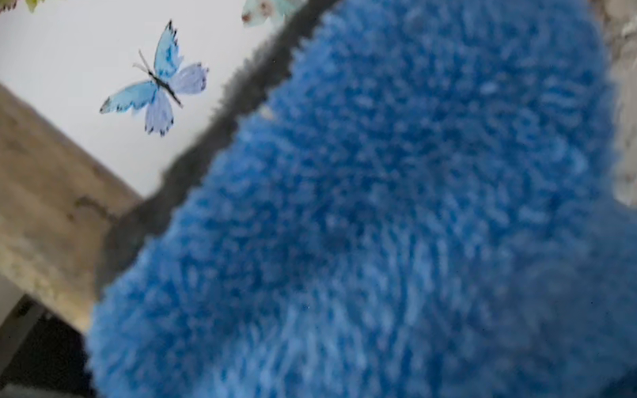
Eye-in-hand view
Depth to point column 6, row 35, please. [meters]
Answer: 0.631 metres from the camera.
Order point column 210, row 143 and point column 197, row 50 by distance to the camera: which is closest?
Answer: Point column 210, row 143, I think.
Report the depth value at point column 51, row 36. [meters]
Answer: Around 0.646 metres.
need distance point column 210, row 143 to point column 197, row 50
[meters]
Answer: They're about 0.694 metres apart.
